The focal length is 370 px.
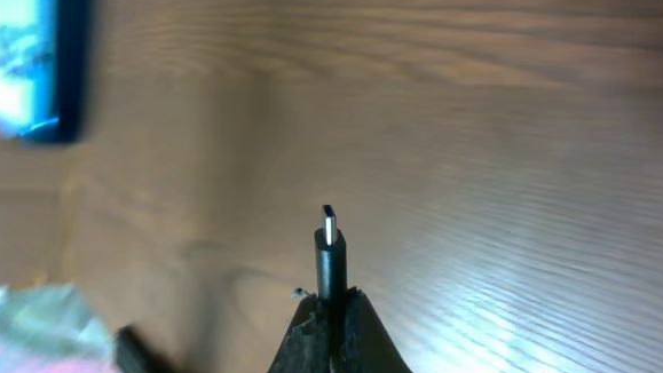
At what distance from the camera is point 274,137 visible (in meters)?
0.347

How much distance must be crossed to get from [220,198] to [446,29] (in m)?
0.279

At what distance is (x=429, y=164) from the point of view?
9.69 inches

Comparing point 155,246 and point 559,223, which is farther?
point 155,246

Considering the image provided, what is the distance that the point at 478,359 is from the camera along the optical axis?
0.225 m

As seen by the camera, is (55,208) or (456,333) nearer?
(456,333)

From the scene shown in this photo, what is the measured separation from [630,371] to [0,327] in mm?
1041

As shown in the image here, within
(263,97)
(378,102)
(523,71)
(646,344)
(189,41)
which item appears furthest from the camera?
(189,41)

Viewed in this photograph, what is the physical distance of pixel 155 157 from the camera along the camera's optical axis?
19.93 inches

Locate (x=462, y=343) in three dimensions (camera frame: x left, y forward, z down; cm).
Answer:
(-8.1, 23.1, 9.8)

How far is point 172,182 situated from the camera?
475 mm

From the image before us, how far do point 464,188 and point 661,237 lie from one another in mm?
94

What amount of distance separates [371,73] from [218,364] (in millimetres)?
346

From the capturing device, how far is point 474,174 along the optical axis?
0.745ft

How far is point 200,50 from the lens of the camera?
42.9cm

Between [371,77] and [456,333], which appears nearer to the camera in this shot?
[456,333]

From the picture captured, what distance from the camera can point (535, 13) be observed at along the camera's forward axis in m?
0.206

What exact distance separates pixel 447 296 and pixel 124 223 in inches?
20.65

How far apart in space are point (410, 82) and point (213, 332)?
338mm

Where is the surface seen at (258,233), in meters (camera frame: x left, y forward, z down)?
(0.072, 0.362, 0.047)

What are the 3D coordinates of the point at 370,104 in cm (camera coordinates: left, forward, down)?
(-2.9, 27.7, -6.1)

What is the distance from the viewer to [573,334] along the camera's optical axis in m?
0.194

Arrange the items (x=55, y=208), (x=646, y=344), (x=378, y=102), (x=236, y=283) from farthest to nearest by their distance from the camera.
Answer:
(x=55, y=208) → (x=236, y=283) → (x=378, y=102) → (x=646, y=344)
